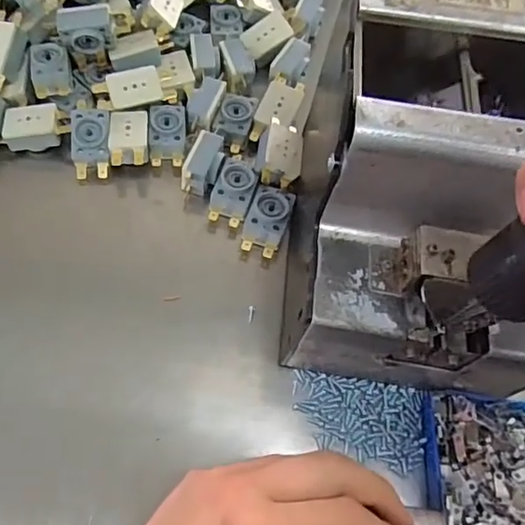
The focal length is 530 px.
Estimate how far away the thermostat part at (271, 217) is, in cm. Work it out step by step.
Endpoints: (269, 186), (246, 252)
True span ≈ 4.6 cm
Apparent span = sqrt((269 - 246)^2 + (252 - 186)^2) = 70 px
Depth = focal length * true span / apparent span = 530 * 4.6 / 70 = 34.8 cm
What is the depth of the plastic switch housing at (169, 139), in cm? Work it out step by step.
Endpoints: (175, 104), (175, 167)
True span ≈ 4.6 cm
Apparent span = 167 - 104 = 63 px
Depth = focal length * true span / apparent span = 530 * 4.6 / 63 = 38.7 cm
